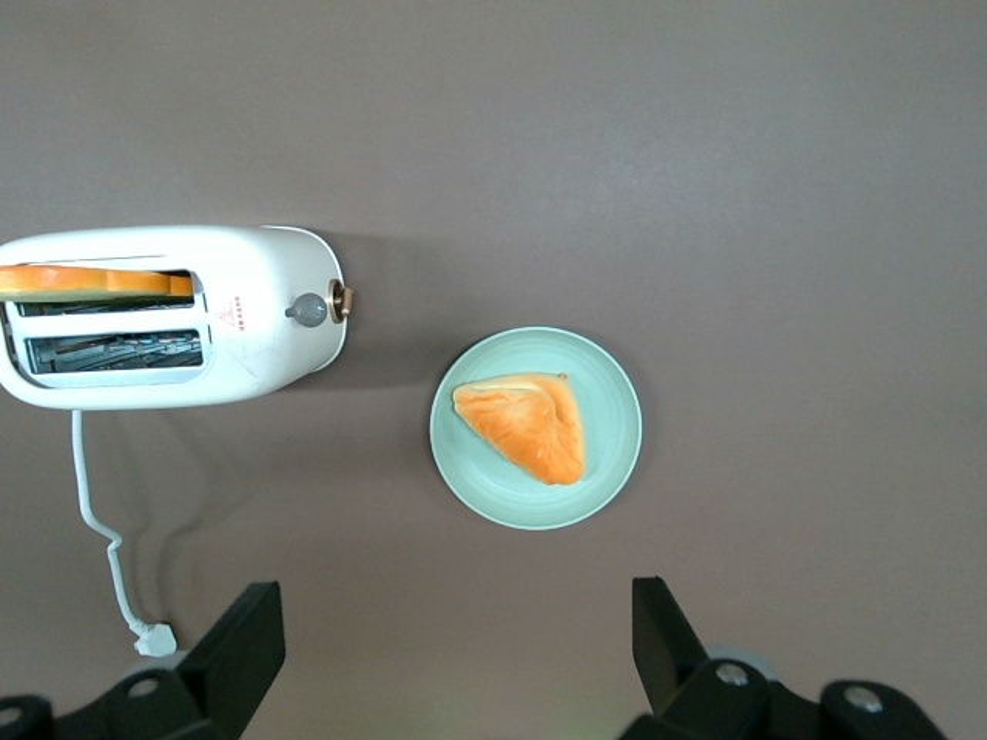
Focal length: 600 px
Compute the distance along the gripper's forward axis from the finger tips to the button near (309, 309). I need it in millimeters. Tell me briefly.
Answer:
Something like 276 millimeters.
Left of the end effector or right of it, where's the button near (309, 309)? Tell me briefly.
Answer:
Confirmed: left.
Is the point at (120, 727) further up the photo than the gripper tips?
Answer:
No.
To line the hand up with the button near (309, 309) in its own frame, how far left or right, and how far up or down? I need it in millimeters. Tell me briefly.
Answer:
Move 128 millimeters to the left and 63 millimeters up.
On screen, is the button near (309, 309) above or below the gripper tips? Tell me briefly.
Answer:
In the picture, the button near (309, 309) is above the gripper tips.
